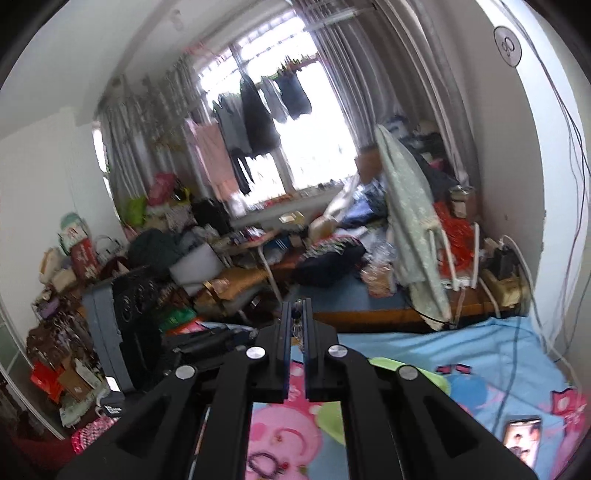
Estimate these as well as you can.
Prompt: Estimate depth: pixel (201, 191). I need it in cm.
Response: about 233.8cm

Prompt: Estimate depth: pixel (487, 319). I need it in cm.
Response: about 35.5cm

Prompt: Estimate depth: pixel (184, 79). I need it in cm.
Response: about 164.9cm

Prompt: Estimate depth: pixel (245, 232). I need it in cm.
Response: about 203.4cm

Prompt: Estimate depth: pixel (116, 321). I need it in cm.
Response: about 10.4cm

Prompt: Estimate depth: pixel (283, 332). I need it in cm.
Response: about 9.2cm

